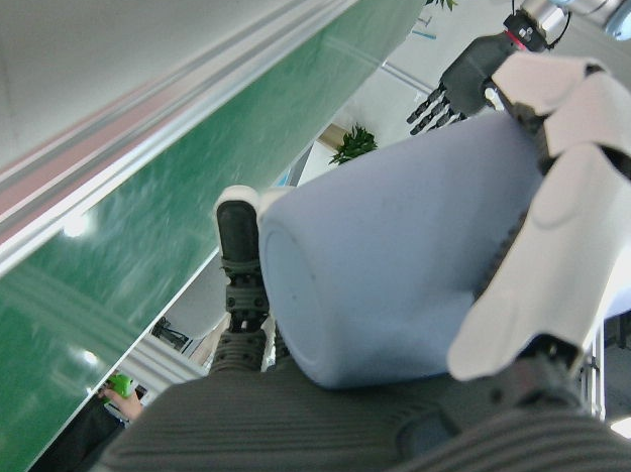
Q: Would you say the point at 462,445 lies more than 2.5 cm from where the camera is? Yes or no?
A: yes
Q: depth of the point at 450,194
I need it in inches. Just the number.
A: 4.0
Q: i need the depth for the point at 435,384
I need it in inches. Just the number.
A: 3.8
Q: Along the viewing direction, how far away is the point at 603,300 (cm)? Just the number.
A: 7.0
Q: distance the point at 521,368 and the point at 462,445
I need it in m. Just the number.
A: 0.014
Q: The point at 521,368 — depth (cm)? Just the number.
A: 6.7
